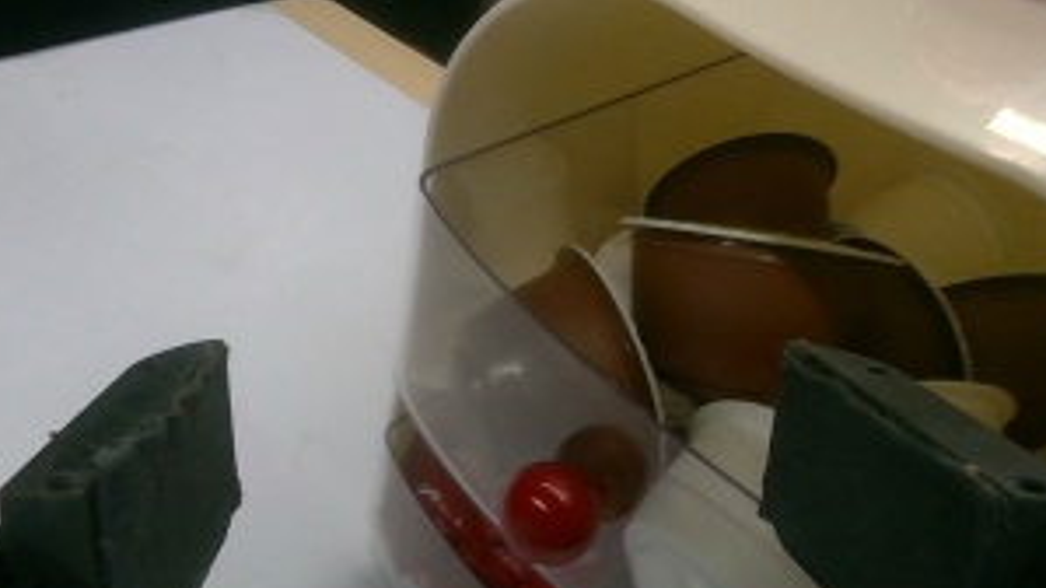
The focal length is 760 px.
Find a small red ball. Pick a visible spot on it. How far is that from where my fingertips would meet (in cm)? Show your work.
Where the fingertips would meet: at (492, 376), depth: about 11.2 cm
Small red ball: at (550, 509), depth: about 12.3 cm
Ahead = object depth - fingertip depth = 12.3 - 11.2 = 1.1 cm
Right of the fingertips: about 1.0 cm
Down from the fingertips: about 2.2 cm
Straight-line distance = sqrt(ahead^2 + right^2 + down^2) = sqrt(1.1^2 + 1.0^2 + 2.2^2) = 2.7 cm
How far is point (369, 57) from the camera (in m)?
0.530
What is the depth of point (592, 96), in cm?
15.9
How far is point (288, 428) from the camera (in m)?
0.298
